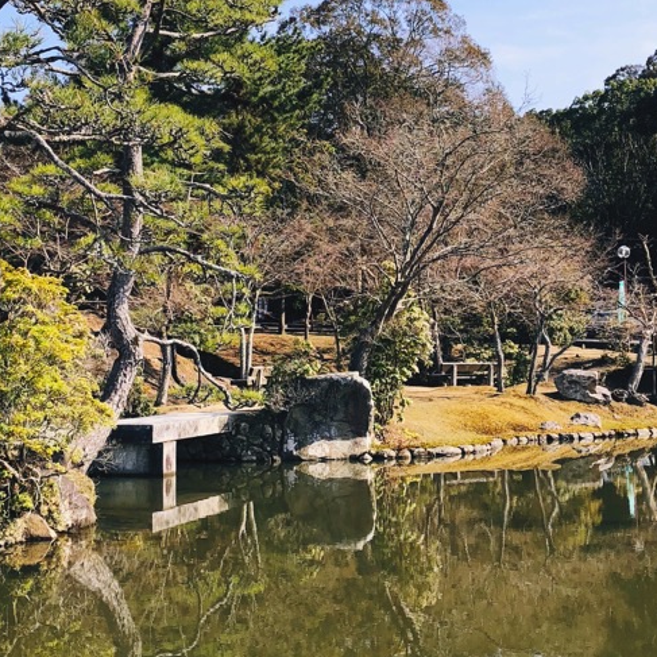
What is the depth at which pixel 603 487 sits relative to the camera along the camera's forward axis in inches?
524

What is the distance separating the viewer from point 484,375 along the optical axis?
23.5 meters

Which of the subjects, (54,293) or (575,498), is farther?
(575,498)

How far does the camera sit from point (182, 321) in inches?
637

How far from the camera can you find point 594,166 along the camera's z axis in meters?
34.0

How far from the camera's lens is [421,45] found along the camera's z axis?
29.7 m

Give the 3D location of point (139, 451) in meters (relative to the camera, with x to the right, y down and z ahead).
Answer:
(-2.49, 1.60, 12.85)

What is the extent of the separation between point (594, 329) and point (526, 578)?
19310 mm

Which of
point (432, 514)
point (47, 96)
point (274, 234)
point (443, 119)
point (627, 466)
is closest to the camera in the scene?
point (47, 96)

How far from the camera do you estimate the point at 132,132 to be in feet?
26.7

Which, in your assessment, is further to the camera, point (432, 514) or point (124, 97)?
point (432, 514)

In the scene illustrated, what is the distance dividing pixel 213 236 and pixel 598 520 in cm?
537

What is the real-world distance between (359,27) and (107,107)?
2326 centimetres

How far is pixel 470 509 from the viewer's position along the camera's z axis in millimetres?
11656

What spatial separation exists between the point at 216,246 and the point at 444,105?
19868mm

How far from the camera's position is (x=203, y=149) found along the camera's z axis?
999 centimetres

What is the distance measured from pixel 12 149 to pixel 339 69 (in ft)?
38.0

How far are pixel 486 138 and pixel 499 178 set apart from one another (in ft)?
3.19

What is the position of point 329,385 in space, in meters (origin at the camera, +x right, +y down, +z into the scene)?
(0.02, 0.84, 14.80)

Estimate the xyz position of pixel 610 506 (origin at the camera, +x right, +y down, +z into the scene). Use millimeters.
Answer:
(3368, 2110, 11936)

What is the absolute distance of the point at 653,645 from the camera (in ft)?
22.8

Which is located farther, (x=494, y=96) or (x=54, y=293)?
(x=494, y=96)

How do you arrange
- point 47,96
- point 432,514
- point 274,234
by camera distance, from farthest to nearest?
1. point 274,234
2. point 432,514
3. point 47,96
